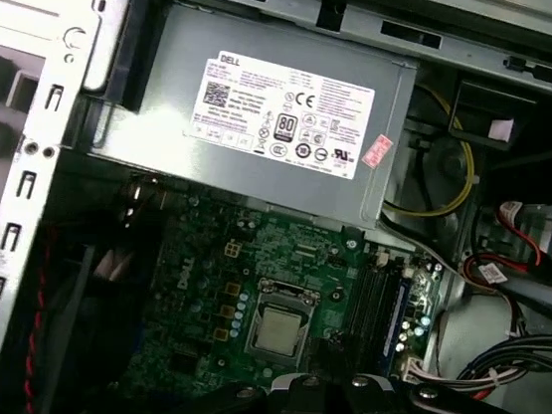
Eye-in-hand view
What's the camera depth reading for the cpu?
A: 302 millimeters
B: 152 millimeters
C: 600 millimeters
A
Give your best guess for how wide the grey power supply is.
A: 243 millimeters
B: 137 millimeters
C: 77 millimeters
C
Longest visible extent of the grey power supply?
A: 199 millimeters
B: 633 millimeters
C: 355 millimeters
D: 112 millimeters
D
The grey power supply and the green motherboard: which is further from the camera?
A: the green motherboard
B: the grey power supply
A
